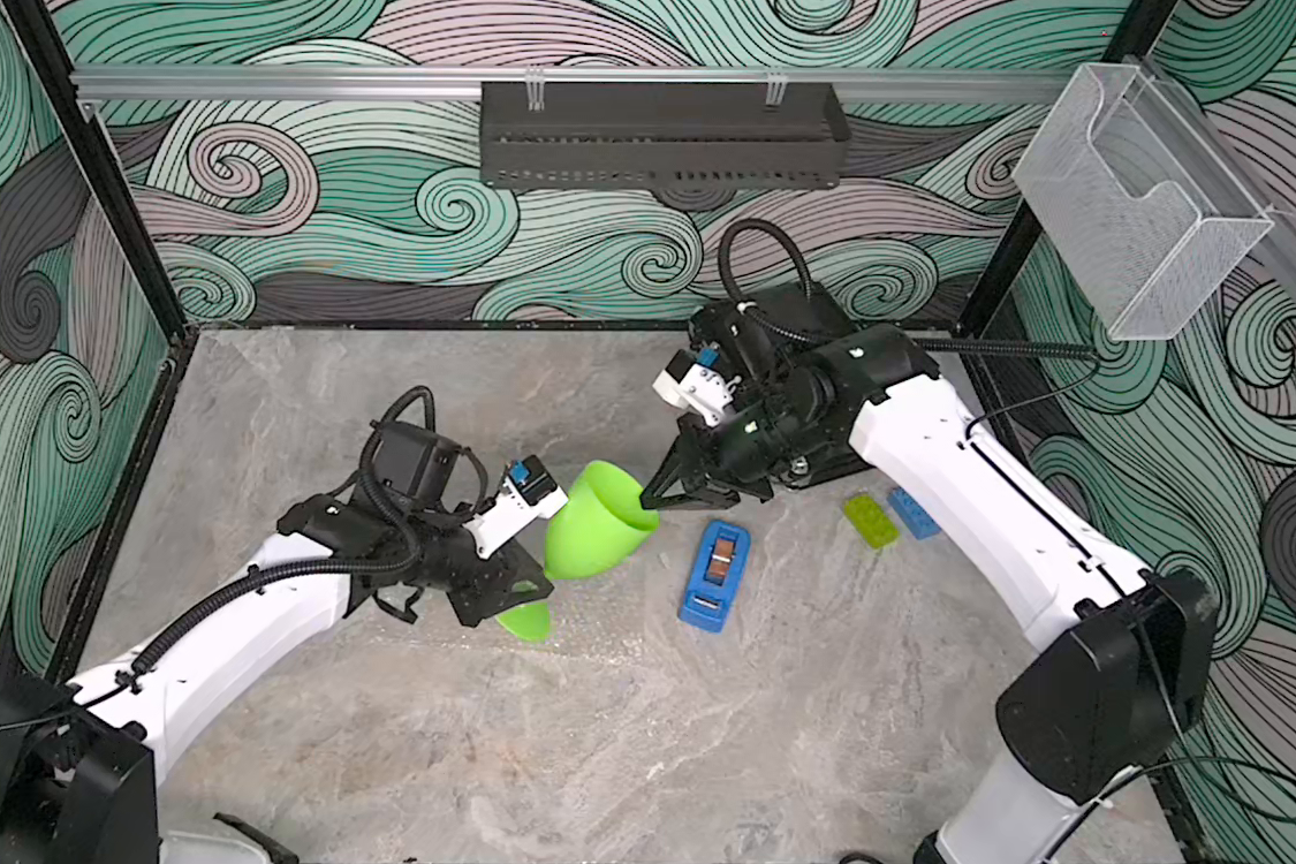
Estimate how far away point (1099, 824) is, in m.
0.802
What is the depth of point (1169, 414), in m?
0.900
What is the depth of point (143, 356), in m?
1.192
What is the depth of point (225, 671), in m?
0.488
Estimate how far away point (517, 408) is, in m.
1.146
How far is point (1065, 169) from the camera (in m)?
0.999
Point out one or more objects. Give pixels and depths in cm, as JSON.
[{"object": "blue tape dispenser", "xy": [717, 569], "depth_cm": 93.9}]
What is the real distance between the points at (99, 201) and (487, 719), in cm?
80.4
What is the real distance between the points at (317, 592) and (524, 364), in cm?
68.6
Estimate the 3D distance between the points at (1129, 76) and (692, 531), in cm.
69.5
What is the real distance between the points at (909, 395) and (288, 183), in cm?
84.3
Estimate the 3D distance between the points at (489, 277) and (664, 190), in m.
0.277
